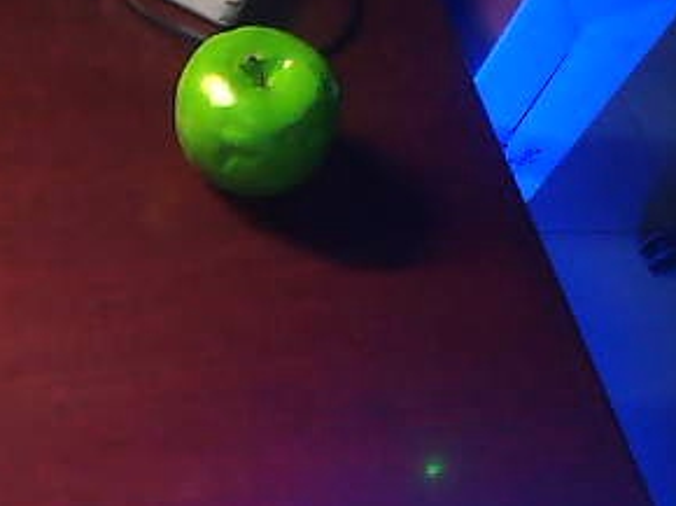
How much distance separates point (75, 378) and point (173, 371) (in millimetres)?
44

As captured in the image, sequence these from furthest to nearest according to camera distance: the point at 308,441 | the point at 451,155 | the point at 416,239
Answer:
1. the point at 451,155
2. the point at 416,239
3. the point at 308,441

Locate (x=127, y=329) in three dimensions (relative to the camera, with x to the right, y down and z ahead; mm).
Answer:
(-95, 35, 475)

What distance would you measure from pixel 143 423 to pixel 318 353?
0.092m

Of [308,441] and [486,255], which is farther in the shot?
[486,255]

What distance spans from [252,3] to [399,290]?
0.666 ft

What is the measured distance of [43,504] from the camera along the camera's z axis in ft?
1.381

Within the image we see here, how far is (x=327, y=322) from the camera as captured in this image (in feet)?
1.684

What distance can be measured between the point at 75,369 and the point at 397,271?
173 mm

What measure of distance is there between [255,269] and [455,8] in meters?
0.349

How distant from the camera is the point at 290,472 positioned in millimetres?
465

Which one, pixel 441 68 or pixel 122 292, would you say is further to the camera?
pixel 441 68

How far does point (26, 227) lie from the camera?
1.596 feet

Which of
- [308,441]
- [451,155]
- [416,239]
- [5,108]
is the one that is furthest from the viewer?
[451,155]

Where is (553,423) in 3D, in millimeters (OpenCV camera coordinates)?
(102, 81, 525)

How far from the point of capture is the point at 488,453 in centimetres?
50.3

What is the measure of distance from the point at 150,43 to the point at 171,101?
0.043 metres

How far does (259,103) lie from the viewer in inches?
19.17

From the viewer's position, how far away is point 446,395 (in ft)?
1.683

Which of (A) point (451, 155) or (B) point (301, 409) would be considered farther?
(A) point (451, 155)

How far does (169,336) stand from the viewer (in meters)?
0.480

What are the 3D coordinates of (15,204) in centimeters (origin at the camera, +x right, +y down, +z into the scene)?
(-15.3, -2.3, 49.0)

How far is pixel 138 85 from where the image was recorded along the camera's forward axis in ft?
1.826
